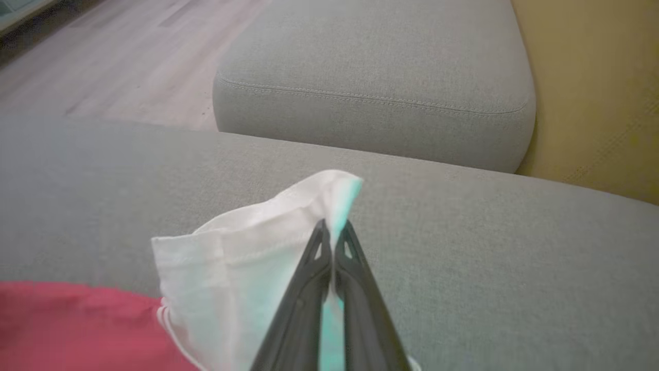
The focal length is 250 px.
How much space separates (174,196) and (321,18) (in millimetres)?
460

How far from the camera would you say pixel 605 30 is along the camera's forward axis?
0.969ft

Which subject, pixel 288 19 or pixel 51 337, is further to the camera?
pixel 288 19

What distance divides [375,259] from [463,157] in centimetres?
28.6

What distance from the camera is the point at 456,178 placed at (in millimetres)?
257

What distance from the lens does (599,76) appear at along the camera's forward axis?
300mm

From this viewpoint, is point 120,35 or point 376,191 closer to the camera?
point 376,191

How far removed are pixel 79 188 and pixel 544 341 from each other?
0.459m

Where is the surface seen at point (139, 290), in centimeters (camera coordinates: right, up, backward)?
(-15.5, -6.9, -20.3)

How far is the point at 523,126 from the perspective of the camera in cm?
37.0

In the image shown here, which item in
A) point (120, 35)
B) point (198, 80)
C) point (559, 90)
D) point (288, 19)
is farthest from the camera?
point (120, 35)

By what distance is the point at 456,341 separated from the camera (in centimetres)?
16.8

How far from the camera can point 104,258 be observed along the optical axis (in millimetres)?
222

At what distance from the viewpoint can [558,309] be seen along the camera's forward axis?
17.6 centimetres

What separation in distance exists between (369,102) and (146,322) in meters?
0.379

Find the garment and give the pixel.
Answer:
(227, 267)

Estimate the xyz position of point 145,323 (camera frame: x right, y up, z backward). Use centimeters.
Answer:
(-13.9, -8.9, -18.7)

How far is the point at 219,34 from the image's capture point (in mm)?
1347
